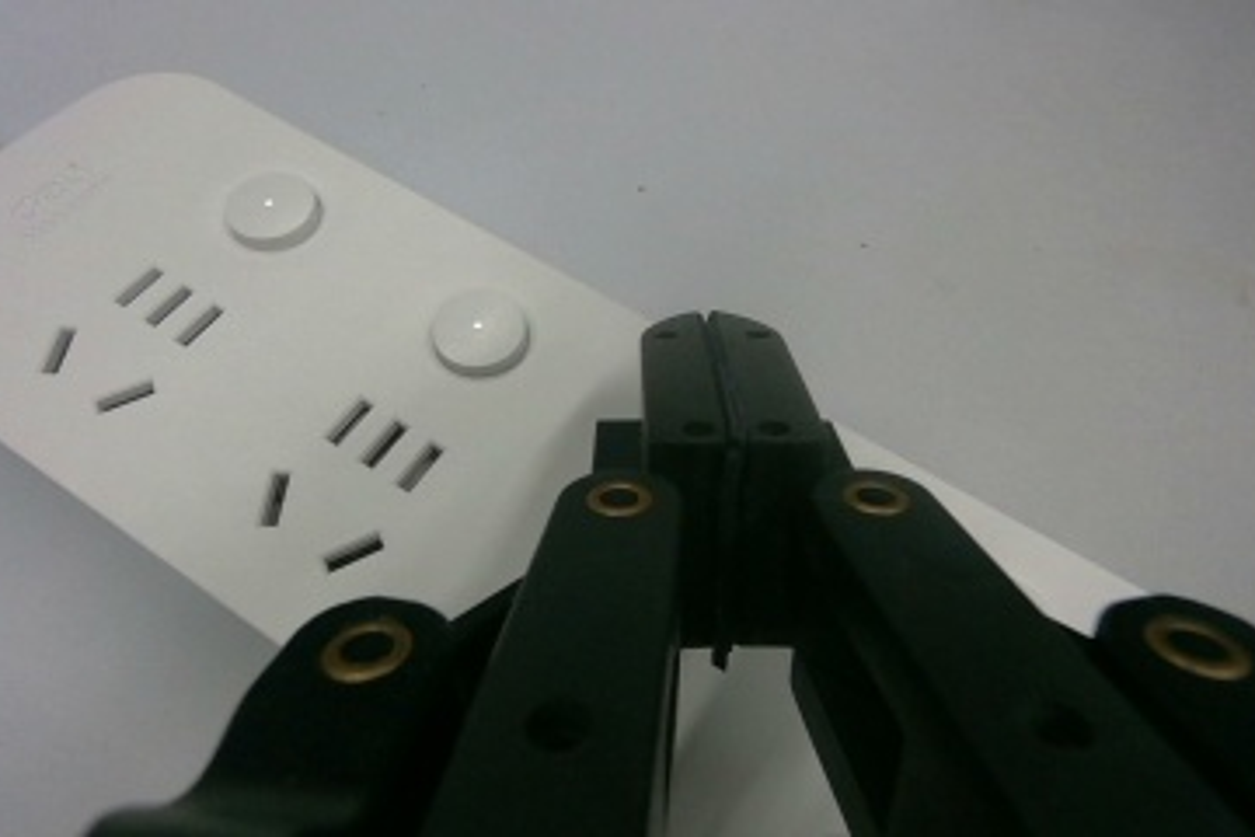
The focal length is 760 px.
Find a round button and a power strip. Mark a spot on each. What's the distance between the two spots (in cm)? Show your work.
Round button: at (273, 210), depth ≈ 12.1 cm
Power strip: at (305, 378), depth ≈ 10.9 cm
Offset in the image plane ≈ 2.9 cm
Depth offset = 12.1 − 10.9 = 1.2 cm
Total distance = √(offset in the image plane² + depth offset²) = √(2.9² + 1.2²) = 3.1 cm
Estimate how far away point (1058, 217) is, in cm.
17.5
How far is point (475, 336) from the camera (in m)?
0.112
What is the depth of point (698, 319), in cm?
10.9
